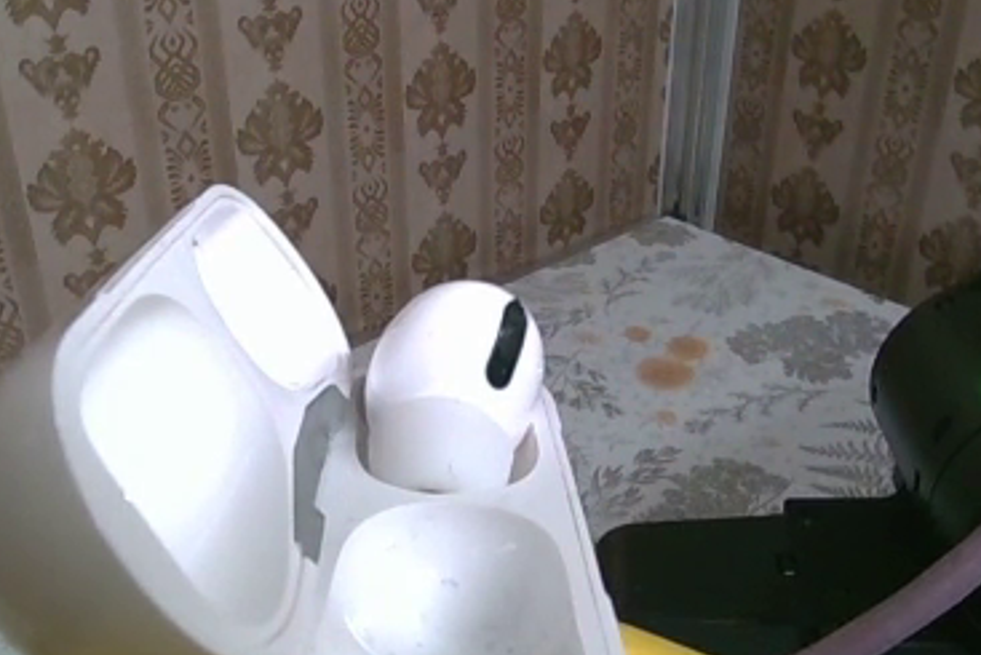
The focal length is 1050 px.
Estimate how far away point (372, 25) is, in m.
0.728
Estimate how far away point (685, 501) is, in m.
0.605
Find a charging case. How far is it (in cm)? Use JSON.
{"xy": [172, 519], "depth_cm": 5.5}
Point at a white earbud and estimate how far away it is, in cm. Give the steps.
Pixel: (455, 367)
Edges: (373, 363), (531, 412)
Apparent size = sqrt((531 - 373)^2 + (412 - 363)^2) = 165 px
Physical size: about 1.4 cm
Distance from the camera = focal length * physical size / apparent size = 1050 * 1.4 / 165 = 8.9 cm
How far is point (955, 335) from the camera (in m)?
0.234
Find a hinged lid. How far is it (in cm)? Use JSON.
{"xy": [124, 487], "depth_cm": 5.2}
